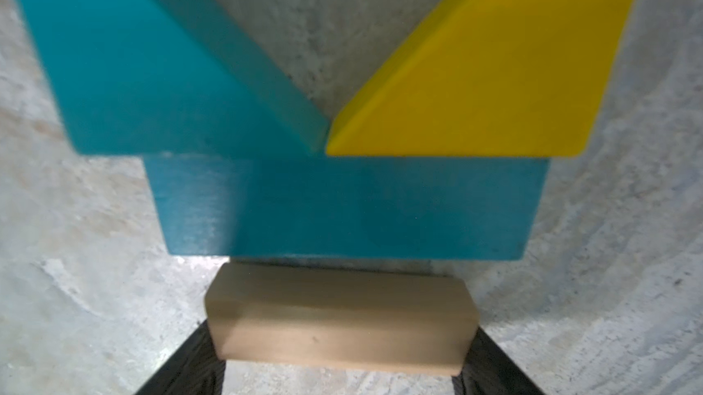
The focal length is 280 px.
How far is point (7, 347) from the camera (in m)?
0.10
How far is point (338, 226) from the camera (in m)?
0.06
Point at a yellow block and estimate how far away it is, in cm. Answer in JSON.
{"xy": [490, 84], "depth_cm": 4.7}
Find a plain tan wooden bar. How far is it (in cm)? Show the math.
Location: (285, 315)
Opposite edges: (206, 309), (476, 328)
Apparent size = sqrt((476 - 206)^2 + (328 - 309)^2) = 271 px
Real size ≈ 7.1 cm
Distance = focal length * real size / apparent size = 280 * 7.1 / 271 = 7.3 cm
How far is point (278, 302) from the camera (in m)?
0.07
